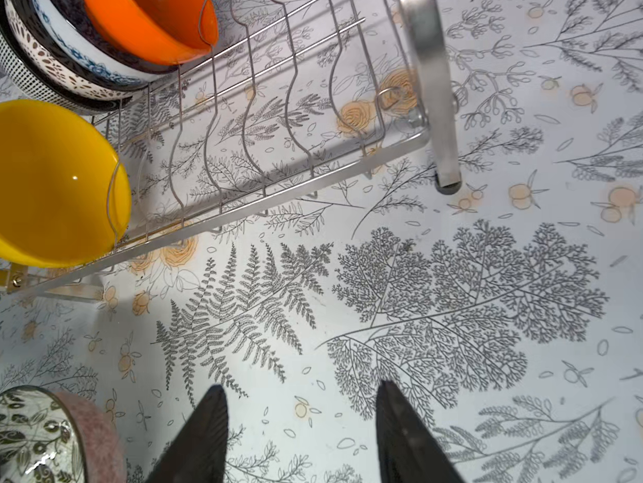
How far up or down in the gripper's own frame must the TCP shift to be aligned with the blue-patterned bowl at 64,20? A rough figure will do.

0.09 m up

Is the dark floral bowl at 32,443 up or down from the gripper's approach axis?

down

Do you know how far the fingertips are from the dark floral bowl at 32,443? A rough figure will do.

~0.24 m

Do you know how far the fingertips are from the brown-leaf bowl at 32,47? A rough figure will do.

~0.28 m

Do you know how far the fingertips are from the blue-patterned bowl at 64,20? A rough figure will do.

~0.26 m

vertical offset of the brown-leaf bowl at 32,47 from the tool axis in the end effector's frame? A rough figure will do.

0.07 m up

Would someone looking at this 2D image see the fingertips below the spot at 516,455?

no

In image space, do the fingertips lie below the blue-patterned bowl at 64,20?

yes

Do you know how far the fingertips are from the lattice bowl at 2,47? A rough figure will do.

~0.30 m

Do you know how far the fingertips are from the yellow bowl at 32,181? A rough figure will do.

~0.25 m

